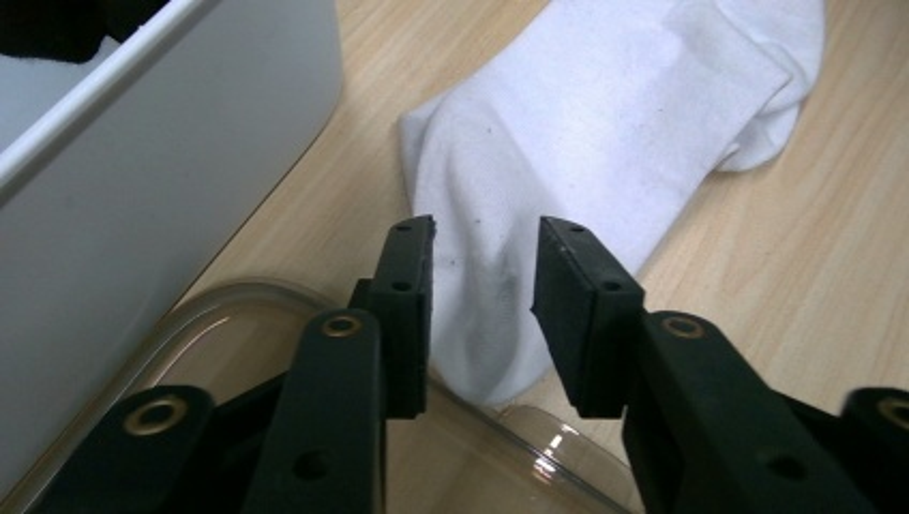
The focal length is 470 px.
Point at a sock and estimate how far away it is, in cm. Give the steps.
Position in the image: (622, 129)
Edges: (503, 52), (669, 228)
Span in pixels = √((669 - 503)² + (228 - 52)²) = 242 px
True span ≈ 8.0 cm
Distance from the camera = focal length · true span / span in pixels = 470 · 8.0 / 242 = 15.5 cm
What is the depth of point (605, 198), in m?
0.143
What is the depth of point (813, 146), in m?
0.169
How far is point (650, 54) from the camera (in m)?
0.157
